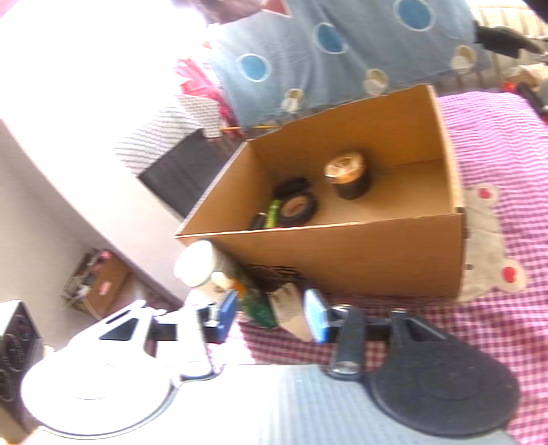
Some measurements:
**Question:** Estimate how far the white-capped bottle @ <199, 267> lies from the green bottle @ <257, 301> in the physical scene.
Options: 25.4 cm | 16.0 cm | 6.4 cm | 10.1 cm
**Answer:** 6.4 cm

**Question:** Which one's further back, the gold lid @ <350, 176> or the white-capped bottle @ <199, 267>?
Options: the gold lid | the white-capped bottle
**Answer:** the gold lid

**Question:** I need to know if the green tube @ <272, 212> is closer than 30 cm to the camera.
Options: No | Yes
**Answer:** No

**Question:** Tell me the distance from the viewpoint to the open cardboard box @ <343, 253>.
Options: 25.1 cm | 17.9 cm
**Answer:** 17.9 cm

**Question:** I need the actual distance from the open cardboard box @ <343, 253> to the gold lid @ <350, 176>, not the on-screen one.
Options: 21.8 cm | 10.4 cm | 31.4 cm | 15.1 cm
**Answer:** 15.1 cm

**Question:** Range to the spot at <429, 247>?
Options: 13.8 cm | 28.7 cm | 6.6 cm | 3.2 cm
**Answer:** 13.8 cm

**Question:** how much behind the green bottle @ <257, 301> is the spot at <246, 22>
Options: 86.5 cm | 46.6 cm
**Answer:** 86.5 cm

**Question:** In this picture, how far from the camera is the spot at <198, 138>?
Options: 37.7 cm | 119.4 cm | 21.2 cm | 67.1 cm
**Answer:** 119.4 cm

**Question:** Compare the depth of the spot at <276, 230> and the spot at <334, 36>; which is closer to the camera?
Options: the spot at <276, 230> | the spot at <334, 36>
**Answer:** the spot at <276, 230>

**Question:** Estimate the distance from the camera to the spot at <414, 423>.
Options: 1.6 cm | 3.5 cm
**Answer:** 3.5 cm

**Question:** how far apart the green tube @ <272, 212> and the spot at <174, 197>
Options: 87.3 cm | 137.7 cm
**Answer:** 87.3 cm

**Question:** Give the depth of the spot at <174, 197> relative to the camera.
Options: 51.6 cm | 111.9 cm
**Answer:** 111.9 cm

